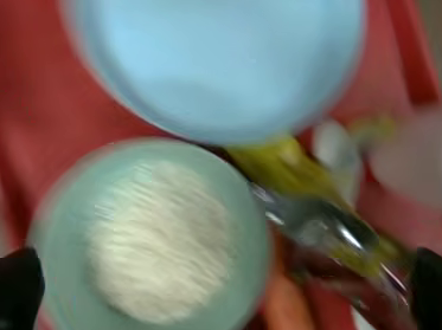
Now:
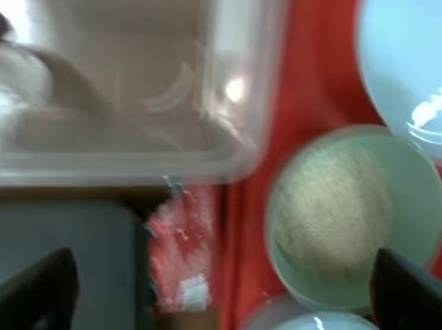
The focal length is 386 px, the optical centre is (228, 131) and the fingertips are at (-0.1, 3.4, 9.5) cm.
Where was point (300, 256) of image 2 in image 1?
[136, 310]
